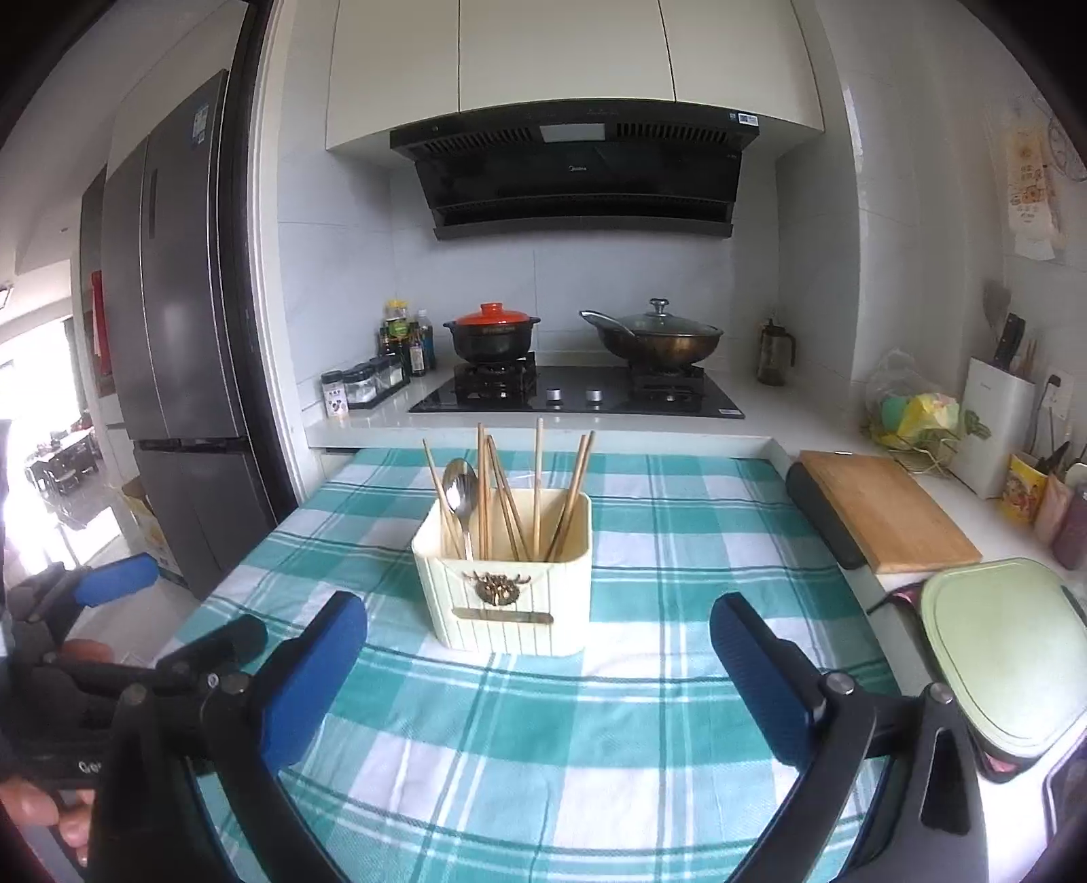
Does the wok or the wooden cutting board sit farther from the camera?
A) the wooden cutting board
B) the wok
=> B)
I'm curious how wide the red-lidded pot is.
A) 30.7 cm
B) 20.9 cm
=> B)
